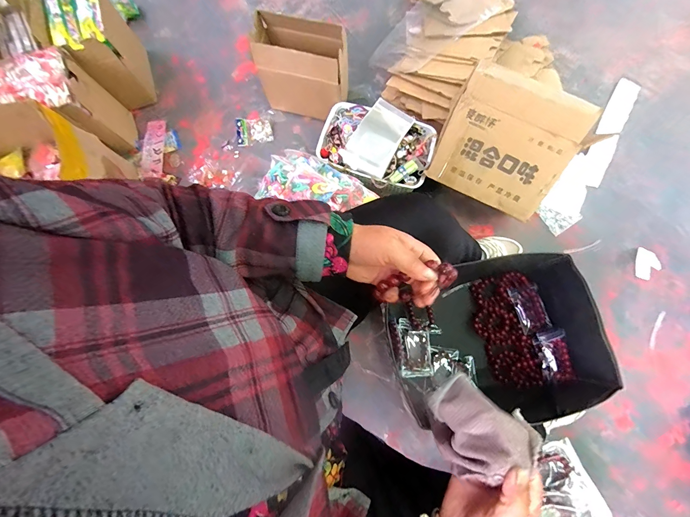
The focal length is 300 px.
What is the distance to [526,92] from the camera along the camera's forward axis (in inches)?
25.58

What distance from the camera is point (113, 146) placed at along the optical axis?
2.953ft

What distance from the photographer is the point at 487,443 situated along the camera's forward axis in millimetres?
282

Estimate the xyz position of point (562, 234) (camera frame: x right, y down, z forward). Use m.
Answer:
(0.615, -0.067, 0.857)

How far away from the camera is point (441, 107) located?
0.859m

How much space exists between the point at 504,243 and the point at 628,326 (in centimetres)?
38.7

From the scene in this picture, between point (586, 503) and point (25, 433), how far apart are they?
88.4 cm

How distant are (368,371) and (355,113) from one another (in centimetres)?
68.5

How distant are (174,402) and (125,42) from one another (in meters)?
1.014

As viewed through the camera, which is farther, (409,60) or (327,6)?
(327,6)

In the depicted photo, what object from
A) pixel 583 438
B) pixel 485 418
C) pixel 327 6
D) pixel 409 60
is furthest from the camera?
pixel 327 6

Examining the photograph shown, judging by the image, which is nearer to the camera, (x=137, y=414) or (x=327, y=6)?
(x=137, y=414)

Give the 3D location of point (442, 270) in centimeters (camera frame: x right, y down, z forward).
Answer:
(10.5, 1.3, 32.6)

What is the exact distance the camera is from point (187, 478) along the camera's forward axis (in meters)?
0.154

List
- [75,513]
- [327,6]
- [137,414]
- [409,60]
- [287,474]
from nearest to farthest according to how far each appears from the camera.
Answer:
[75,513] < [137,414] < [287,474] < [409,60] < [327,6]

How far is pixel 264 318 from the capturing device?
0.870ft

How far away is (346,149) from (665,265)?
3.041 ft

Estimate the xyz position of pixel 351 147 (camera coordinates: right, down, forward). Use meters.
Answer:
(0.016, -0.288, 0.786)

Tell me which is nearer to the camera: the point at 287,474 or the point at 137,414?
the point at 137,414

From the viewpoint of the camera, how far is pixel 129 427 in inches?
5.66

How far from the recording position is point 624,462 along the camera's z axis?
2.423 feet

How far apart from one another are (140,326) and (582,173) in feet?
3.613

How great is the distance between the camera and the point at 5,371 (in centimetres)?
12.7
